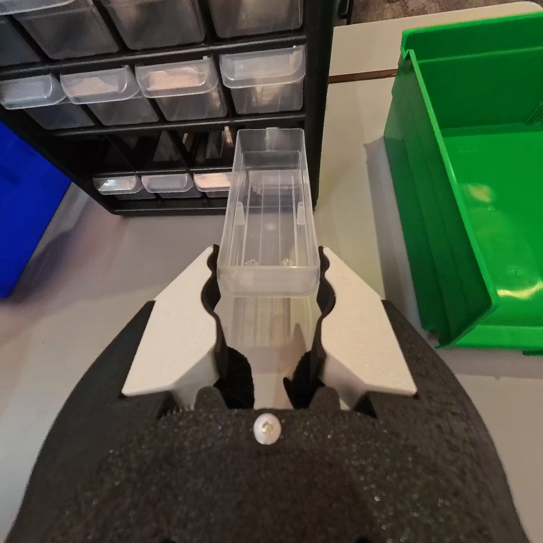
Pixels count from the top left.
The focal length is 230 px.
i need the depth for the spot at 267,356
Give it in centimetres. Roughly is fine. Around 22 centimetres
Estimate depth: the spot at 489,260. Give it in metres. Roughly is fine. Around 0.23 metres
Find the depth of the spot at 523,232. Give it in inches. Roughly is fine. Around 9 inches
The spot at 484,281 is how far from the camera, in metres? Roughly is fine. Around 0.12 metres
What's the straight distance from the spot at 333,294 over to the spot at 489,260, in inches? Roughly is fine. Around 9 inches
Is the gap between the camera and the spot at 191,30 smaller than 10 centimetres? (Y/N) N
